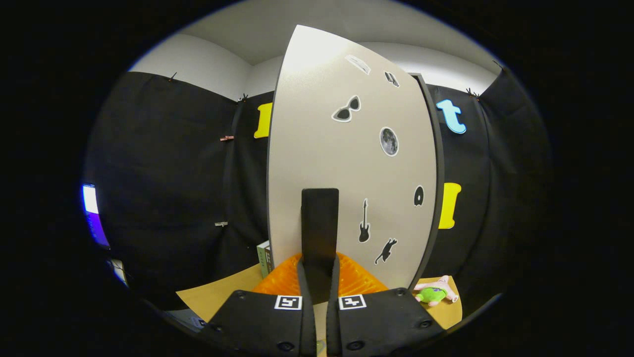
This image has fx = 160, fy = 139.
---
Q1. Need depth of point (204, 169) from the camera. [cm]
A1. 79.7 centimeters

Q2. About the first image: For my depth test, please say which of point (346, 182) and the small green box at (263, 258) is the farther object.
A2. The small green box at (263, 258)

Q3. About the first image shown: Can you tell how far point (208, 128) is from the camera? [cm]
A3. 80.0 centimeters

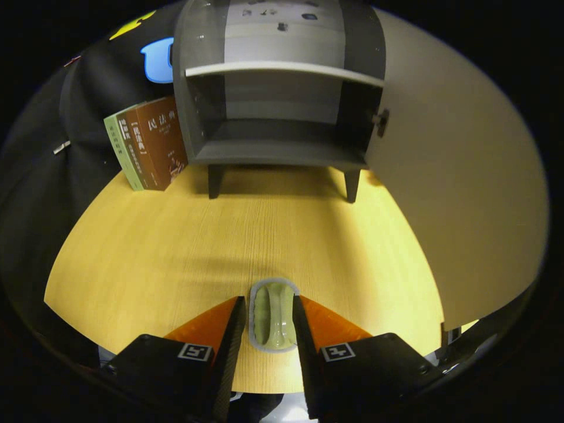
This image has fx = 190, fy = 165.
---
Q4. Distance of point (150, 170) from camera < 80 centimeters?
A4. Yes

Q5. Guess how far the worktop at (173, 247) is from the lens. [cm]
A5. 30.9 centimeters

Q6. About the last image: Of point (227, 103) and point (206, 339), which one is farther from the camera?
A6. Point (227, 103)

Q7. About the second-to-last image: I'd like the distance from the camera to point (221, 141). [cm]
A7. 90.3 centimeters

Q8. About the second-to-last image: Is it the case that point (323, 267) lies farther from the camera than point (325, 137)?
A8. No

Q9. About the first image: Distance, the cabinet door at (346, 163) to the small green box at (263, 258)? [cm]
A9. 61.7 centimeters

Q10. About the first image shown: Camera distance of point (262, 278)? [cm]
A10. 62.8 centimeters

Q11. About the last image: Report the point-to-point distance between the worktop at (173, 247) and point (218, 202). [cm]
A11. 14.3 centimeters

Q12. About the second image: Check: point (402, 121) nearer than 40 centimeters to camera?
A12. Yes

